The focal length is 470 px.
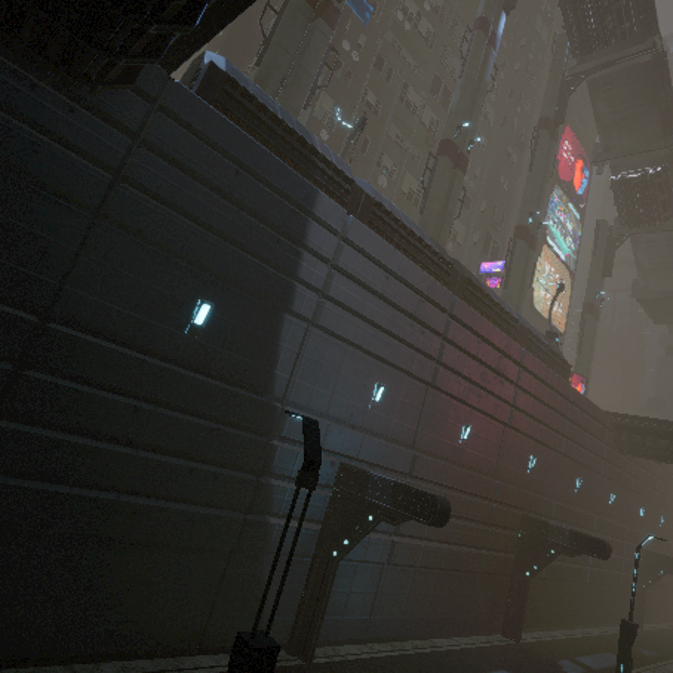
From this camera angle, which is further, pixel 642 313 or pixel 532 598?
pixel 642 313

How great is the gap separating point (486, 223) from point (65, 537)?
35.0 meters

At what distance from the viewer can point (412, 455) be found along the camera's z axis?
16.6 meters

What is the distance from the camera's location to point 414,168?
109 feet

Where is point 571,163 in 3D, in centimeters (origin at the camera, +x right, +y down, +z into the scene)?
(2534, -1868, 4868)

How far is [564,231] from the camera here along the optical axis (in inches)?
1883

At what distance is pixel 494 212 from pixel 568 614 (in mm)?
27769

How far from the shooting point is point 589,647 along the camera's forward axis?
23699 millimetres

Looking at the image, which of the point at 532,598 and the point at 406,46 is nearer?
the point at 532,598

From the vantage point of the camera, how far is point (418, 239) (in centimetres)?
1741

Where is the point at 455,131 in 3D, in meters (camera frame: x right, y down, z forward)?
(6.58, -11.32, 24.91)

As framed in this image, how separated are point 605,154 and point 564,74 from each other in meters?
7.03

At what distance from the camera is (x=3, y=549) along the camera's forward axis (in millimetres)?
9222

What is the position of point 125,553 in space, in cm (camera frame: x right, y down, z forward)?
(-444, 454, 1067)

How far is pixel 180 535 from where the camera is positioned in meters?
11.2

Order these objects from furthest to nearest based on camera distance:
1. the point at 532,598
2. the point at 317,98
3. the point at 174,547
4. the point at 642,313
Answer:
the point at 642,313 → the point at 317,98 → the point at 532,598 → the point at 174,547

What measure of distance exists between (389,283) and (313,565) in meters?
8.52

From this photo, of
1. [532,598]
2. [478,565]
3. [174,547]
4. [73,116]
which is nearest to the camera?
[73,116]

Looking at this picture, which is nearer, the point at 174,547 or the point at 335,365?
the point at 174,547

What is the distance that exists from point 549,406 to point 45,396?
71.9 feet

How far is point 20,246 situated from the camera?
29.4 ft

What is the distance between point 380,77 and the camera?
100 ft

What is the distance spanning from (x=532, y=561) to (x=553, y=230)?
115ft
